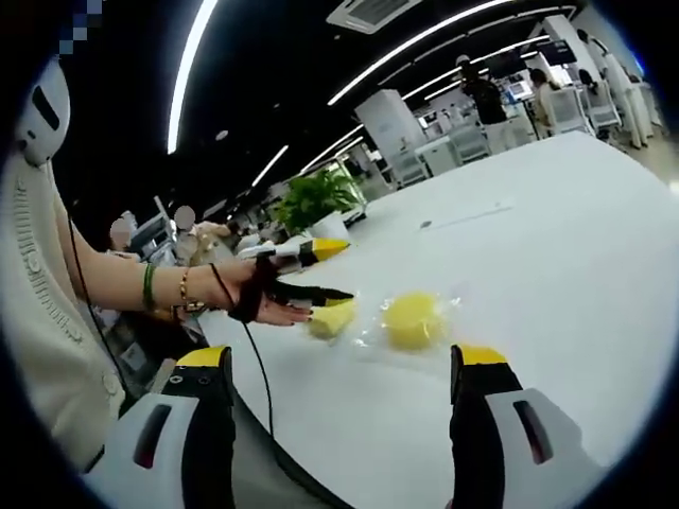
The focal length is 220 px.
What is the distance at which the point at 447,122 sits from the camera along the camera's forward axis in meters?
4.405

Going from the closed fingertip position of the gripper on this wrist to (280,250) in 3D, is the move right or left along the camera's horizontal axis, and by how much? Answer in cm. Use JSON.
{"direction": "left", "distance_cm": 9.3}

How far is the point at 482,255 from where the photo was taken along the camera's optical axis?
1.105 ft

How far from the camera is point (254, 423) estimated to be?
28.7 centimetres

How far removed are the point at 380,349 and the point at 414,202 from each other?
2.295ft

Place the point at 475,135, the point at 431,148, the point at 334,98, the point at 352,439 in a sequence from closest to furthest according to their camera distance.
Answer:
the point at 352,439 → the point at 475,135 → the point at 431,148 → the point at 334,98

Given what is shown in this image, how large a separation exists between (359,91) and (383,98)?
654 millimetres

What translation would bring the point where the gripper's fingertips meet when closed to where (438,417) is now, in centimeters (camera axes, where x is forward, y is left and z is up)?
(3.2, -8.5, -10.8)

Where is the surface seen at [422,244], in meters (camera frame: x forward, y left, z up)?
(0.511, -0.195, 0.016)

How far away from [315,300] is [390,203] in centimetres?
85.9

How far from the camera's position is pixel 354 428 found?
7.75 inches

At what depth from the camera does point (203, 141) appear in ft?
9.237

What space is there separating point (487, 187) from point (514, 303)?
1.606ft

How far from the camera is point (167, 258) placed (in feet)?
6.305

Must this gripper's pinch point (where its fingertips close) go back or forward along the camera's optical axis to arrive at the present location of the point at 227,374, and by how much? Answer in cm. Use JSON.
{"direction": "back", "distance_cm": 4.5}

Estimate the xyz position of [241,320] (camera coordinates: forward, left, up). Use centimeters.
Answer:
(28.4, 14.1, -9.9)

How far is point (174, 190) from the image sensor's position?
336.0 cm

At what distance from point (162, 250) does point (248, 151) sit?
3.083 m

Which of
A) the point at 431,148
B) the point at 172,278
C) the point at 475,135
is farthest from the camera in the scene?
the point at 431,148

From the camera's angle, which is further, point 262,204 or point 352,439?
point 262,204

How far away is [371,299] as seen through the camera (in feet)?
1.423

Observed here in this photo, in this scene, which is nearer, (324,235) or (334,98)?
(324,235)

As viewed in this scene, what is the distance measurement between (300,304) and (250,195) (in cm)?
600.5

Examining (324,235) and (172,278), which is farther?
(324,235)

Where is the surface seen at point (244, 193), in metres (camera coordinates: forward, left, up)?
(5.548, 2.618, 1.564)

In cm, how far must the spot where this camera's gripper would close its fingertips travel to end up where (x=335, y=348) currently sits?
25.7

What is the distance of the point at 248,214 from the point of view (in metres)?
5.795
